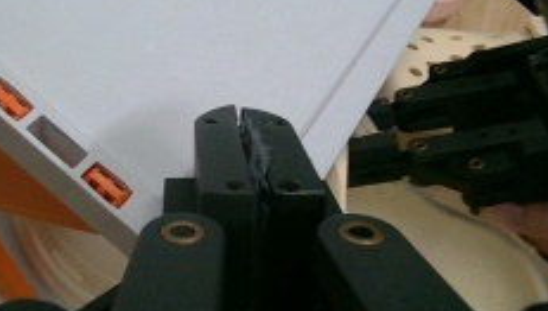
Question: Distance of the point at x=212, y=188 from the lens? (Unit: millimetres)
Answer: 78 mm.

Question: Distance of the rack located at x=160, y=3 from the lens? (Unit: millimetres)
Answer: 124 mm.

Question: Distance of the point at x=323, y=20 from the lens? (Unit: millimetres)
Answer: 148 mm.

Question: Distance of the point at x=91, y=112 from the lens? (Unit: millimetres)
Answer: 104 mm.

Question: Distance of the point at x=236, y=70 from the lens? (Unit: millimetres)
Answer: 126 mm.

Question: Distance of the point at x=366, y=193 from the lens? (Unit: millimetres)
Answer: 356 mm.

